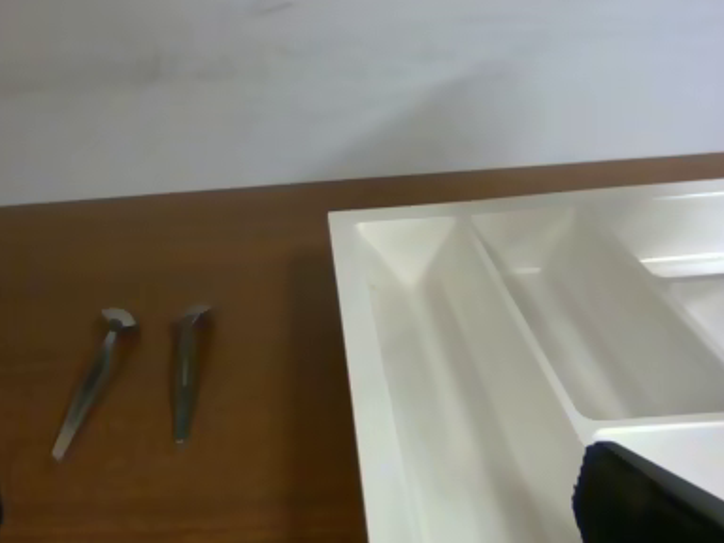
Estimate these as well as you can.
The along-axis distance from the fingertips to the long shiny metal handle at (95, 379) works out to 240 millimetres.
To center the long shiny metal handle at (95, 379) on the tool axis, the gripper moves 124 millimetres to the left and 162 millimetres down.
